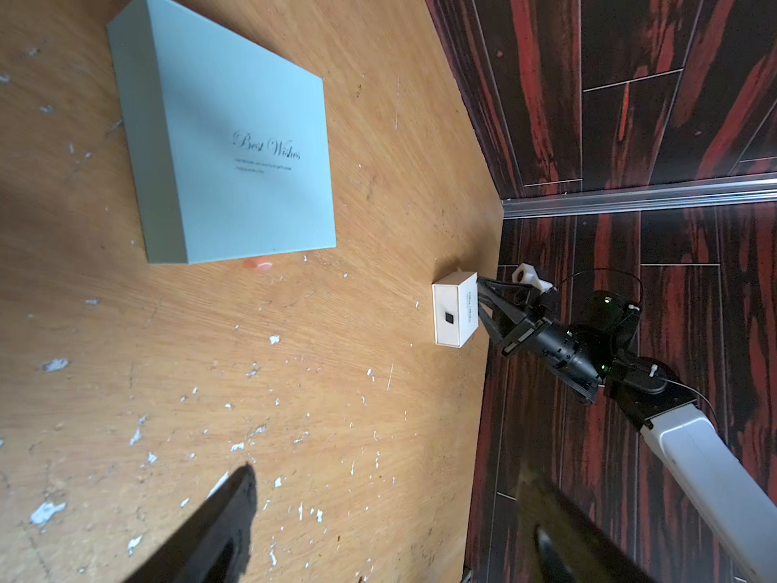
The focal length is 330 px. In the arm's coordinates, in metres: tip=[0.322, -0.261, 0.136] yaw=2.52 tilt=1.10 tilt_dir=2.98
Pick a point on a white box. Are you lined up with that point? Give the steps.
White box: at (454, 290)
Spot straight below the gripper: (151, 397)
Error right in the image: about 0.344 m
Error up in the image: about 0.033 m
Image right, in the arm's axes = (cos(yaw), sin(yaw)) = (cos(2.52), sin(2.52)) = (-0.813, 0.582)
Image up, in the arm's axes = (-sin(yaw), cos(yaw)) = (-0.582, -0.813)
Move = error right * image right + error up * image up = 0.344 * (-0.813, 0.582) + 0.033 * (-0.582, -0.813) = (-0.299, 0.173) m
Goal = tip + move = (0.322, -0.261) + (-0.299, 0.173) = (0.023, -0.088) m
Length of the move = sqrt((-0.299)^2 + 0.173^2) = 0.345 m
Lined up (within 0.02 m)? 0.345 >= 0.02, so no
